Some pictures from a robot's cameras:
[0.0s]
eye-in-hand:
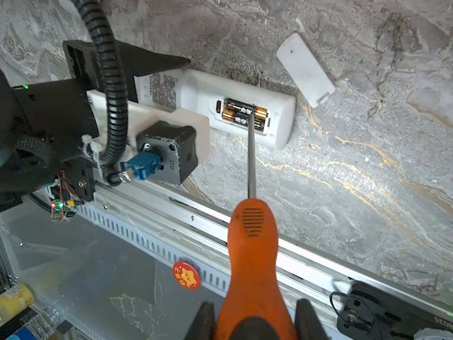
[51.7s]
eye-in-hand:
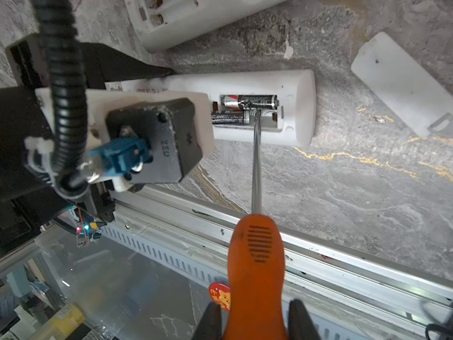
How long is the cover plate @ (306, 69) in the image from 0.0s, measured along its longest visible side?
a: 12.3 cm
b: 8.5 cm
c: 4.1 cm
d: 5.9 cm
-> d
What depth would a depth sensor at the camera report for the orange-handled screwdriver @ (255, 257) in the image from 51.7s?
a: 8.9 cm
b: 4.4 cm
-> a
